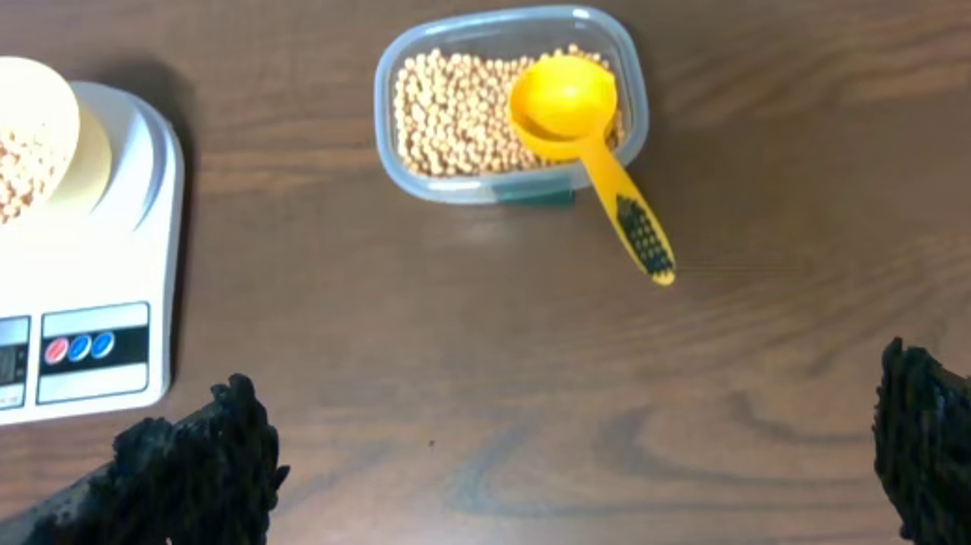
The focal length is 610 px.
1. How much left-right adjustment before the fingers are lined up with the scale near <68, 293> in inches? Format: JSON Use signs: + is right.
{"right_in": -12.0}
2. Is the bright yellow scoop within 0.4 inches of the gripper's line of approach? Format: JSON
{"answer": false}
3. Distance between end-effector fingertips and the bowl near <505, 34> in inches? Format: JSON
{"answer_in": 12.8}
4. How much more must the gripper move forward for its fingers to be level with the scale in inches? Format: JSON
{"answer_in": 9.5}
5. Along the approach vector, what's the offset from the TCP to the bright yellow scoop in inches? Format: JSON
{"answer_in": 11.5}
